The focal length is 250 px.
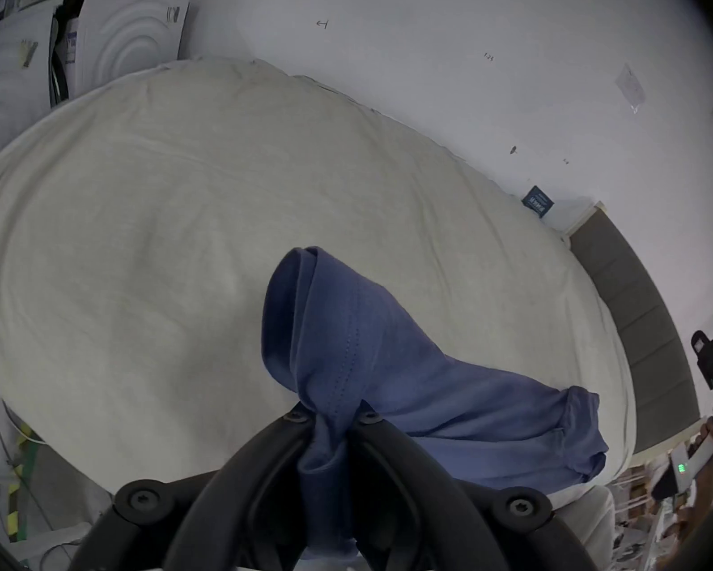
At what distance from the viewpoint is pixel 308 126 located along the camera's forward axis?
0.461m

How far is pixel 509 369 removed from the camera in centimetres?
31.5

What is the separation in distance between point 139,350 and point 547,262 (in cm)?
93.4

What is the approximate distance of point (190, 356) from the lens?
0.163 meters

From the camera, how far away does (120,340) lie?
0.455 ft

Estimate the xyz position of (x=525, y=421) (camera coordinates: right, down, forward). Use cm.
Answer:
(18.9, 14.8, 21.6)

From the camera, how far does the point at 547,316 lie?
1.522 ft

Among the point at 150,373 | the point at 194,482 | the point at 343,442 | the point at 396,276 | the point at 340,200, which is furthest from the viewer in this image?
the point at 340,200

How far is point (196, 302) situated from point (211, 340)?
0.122 ft

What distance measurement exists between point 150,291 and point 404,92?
112.1 cm

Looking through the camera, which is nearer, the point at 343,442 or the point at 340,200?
the point at 343,442

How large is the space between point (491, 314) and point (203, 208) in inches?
16.43

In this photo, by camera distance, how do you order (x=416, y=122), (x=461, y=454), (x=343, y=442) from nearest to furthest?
(x=343, y=442) → (x=461, y=454) → (x=416, y=122)

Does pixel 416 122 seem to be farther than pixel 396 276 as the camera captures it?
Yes

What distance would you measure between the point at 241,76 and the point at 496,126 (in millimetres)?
1021

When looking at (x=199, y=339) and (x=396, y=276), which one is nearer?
(x=199, y=339)

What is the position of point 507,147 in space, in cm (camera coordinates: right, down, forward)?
(70.2, -62.9, 93.2)

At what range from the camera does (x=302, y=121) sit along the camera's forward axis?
0.465 meters

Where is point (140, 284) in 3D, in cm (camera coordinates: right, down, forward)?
(-18.7, -0.1, 16.8)

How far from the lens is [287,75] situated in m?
0.721

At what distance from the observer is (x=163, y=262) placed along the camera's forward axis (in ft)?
0.619

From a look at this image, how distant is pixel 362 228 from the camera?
1.087ft

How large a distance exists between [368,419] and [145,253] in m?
0.238
